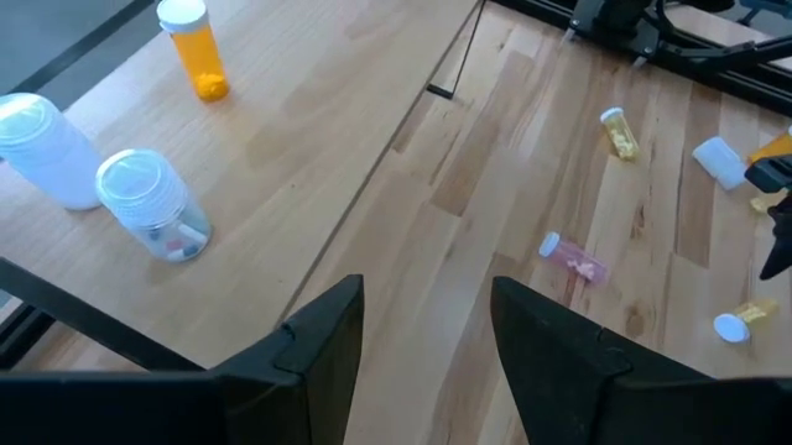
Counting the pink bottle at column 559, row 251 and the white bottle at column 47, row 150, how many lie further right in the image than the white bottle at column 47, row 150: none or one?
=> One.
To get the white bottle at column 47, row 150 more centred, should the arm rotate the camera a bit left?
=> Yes.
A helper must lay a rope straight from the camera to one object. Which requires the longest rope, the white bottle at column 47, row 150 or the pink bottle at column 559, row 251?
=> The pink bottle.
